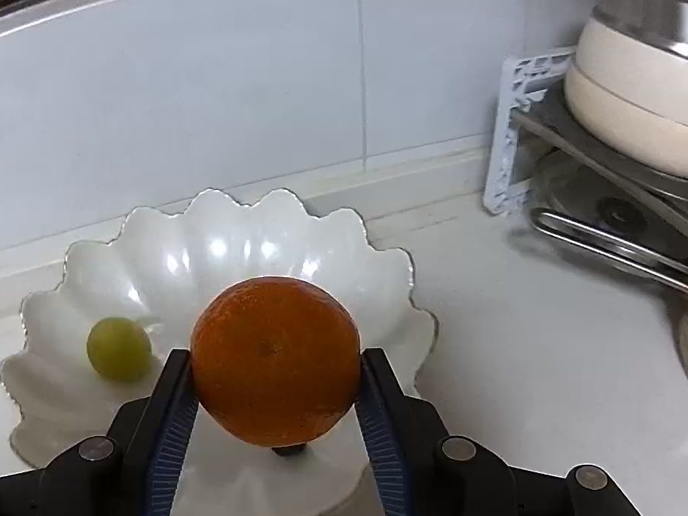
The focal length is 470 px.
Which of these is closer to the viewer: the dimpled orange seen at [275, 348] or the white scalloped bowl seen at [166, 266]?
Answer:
the dimpled orange
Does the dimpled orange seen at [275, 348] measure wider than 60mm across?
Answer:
no
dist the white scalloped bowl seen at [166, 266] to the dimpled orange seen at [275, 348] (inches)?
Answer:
11.4in
